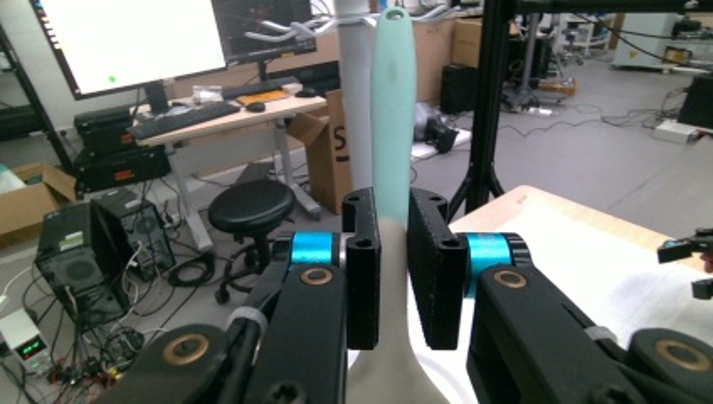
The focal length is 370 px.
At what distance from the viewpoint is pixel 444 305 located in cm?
7.8

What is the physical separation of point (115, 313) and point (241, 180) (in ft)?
3.814

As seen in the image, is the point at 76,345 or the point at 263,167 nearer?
the point at 76,345

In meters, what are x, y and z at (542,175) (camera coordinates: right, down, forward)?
(1.204, -0.162, 2.329)

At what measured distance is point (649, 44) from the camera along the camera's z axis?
4.485 m

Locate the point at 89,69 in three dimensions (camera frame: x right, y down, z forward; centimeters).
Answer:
(-100.5, -49.7, 136.7)

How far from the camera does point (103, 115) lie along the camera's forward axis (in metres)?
2.474

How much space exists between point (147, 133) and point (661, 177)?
111.35 inches

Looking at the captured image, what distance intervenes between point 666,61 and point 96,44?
18.509 ft

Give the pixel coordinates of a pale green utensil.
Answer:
(392,108)

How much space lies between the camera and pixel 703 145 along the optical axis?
8.469ft

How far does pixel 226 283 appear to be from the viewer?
1506 mm

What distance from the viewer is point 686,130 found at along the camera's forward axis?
8.665 feet

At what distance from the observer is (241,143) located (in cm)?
203.1

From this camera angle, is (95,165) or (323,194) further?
(95,165)

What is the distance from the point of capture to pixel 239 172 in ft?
8.207

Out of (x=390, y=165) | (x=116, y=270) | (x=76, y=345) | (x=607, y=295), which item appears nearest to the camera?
(x=390, y=165)

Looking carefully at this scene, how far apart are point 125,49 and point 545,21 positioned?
405.0cm
